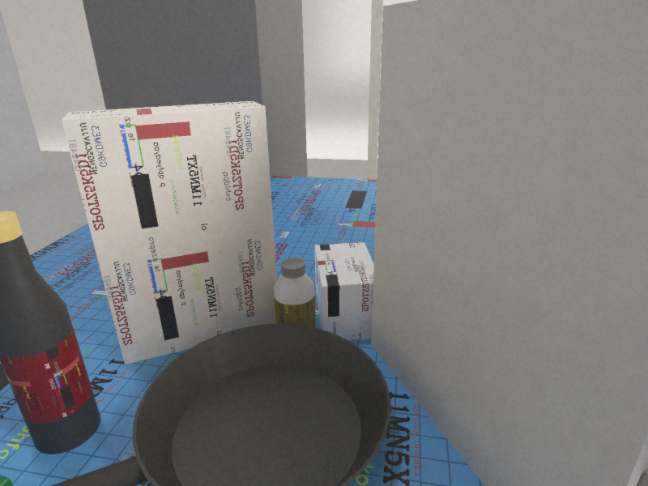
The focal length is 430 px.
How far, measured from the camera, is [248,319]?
22.61 inches

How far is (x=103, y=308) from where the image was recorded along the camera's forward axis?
2.131ft

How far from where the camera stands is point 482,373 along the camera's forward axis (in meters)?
0.356

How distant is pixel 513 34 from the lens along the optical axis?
0.888ft

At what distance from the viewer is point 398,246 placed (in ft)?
1.480

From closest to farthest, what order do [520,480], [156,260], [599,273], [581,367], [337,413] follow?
1. [599,273]
2. [581,367]
3. [520,480]
4. [337,413]
5. [156,260]

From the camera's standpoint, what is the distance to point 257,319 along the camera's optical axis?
580mm

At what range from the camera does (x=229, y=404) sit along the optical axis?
0.465 m

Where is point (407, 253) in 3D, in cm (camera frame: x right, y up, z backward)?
(8.3, -1.0, -43.6)

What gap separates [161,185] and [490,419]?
0.391 meters

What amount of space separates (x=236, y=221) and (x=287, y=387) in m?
0.200

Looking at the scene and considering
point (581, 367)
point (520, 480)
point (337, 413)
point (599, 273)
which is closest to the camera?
point (599, 273)

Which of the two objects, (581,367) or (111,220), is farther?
(111,220)

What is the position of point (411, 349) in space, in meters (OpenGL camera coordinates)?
(0.093, -0.113, -0.463)

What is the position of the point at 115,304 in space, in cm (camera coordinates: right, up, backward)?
(-24.0, -7.1, -49.9)

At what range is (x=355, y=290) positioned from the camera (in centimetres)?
53.7

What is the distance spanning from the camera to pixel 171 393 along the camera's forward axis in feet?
1.481

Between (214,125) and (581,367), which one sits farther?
(214,125)

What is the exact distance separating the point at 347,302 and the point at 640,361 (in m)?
0.342

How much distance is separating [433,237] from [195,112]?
0.274 meters

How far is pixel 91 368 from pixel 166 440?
7.00 inches

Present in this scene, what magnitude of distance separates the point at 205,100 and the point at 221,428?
97.2cm

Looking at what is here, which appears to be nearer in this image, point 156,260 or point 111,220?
point 111,220
